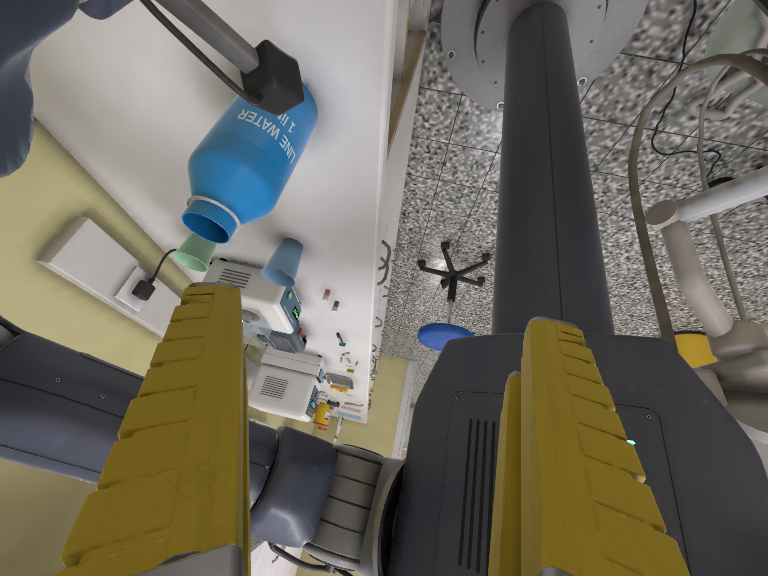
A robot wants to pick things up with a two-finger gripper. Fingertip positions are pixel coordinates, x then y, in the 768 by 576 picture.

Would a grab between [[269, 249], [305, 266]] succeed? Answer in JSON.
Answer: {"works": true}

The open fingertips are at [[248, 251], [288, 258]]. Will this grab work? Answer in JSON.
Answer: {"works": false, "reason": "finger_hits_object"}

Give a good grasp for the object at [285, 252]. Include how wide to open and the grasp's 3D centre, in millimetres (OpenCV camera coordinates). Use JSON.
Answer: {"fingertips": [[267, 252], [303, 265]], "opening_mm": 73, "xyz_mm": [-198, -58, 631]}

